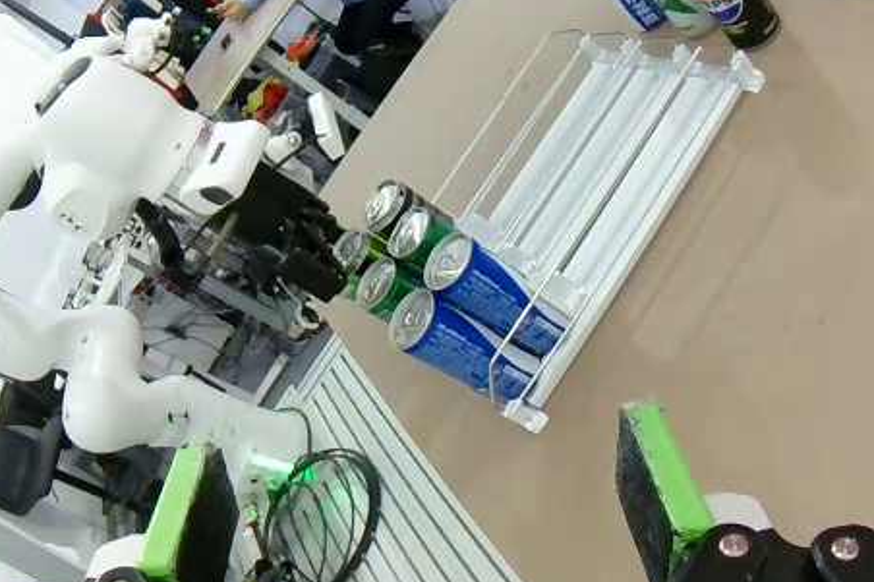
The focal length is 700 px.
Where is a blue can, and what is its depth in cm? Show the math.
Pixel: (428, 329)
Endpoints: (445, 373), (476, 324)
Apparent size = sqrt((476 - 445)^2 + (373 - 324)^2) = 58 px
True size ≈ 4.8 cm
Distance from the camera = focal length * true size / apparent size = 700 * 4.8 / 58 = 57.9 cm
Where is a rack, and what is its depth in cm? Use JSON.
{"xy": [571, 203], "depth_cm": 69.3}
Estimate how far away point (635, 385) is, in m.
0.539
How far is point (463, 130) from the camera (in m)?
0.934
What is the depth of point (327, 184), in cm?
117.5
